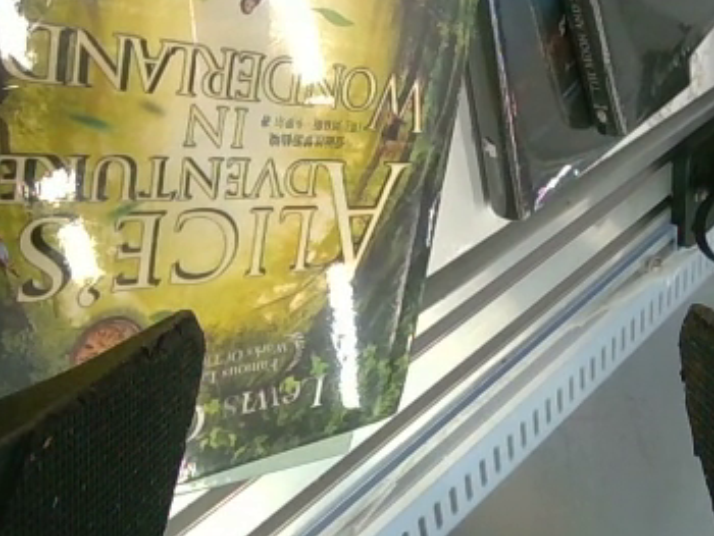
### Give me the range from the camera to the spot at (608, 465).
A) 0.505 metres B) 0.741 metres
A

### I'm trying to tell which is farther from the camera, the spot at (592, 359) or the spot at (182, 98).
A) the spot at (592, 359) B) the spot at (182, 98)
A

### Camera-to-spot at (141, 186) range?
A) 0.527 metres B) 0.306 metres C) 0.177 metres
C

### Find which of the spot at (3, 51) and the spot at (296, 13) lies farther from the camera.
A) the spot at (296, 13) B) the spot at (3, 51)
A

### Say how far the spot at (296, 13) is from the spot at (3, 51).
A) 0.022 metres B) 0.067 metres C) 0.013 metres D) 0.039 metres
B

### how far away is the spot at (655, 159) from the camera in this shot
A) 0.141 metres B) 0.249 metres C) 0.080 metres D) 0.440 metres
D

